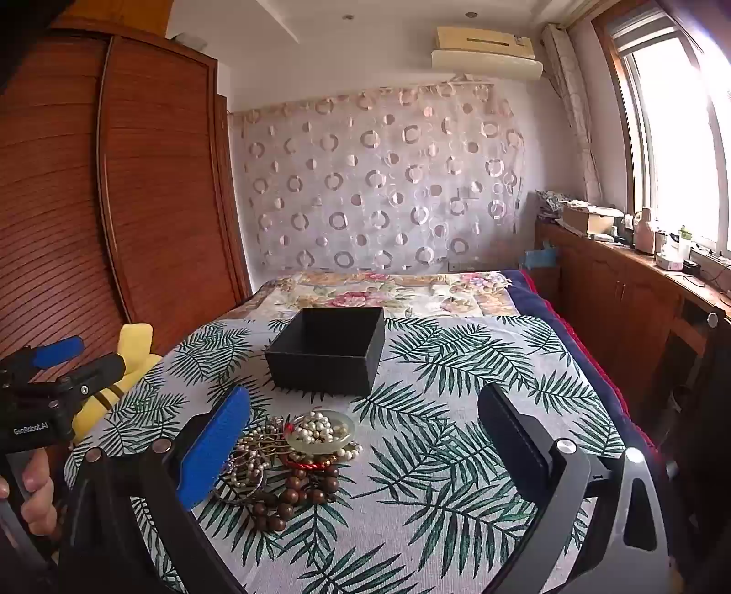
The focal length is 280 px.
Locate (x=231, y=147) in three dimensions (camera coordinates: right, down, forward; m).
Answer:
(-1.155, -1.404, 1.973)

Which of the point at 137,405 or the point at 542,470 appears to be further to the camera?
the point at 137,405

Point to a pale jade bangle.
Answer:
(320, 431)

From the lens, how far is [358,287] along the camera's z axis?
1.474 meters

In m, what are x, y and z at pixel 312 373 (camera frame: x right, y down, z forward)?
(-0.060, 0.075, 0.319)

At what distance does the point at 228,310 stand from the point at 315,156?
138.3 cm

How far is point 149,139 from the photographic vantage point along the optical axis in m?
0.715

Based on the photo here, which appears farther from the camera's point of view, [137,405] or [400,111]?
[400,111]

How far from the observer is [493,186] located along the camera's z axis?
1.843 meters

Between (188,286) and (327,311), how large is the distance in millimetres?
980

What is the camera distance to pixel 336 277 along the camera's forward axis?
1.605 metres

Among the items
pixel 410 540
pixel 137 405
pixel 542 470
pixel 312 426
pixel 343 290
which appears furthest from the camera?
pixel 343 290

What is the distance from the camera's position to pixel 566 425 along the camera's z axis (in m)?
0.223

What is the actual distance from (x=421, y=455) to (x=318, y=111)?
2.343m

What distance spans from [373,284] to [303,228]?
105.1 cm

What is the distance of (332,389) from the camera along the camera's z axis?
1.066 ft

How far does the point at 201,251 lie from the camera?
1.152m

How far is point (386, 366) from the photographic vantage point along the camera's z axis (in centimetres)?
37.2
